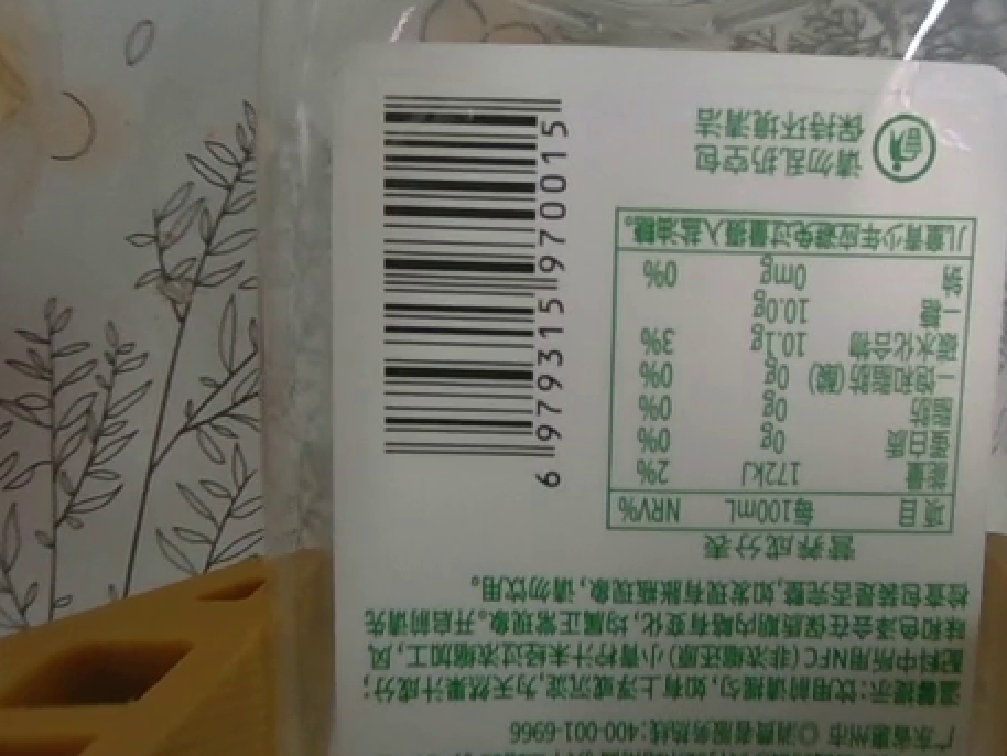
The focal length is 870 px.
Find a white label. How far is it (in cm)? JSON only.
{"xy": [668, 305], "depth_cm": 6.7}
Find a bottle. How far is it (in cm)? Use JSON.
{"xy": [659, 173], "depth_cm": 6.6}
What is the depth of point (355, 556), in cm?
6.9
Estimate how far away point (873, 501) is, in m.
0.070
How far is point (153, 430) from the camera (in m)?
0.114
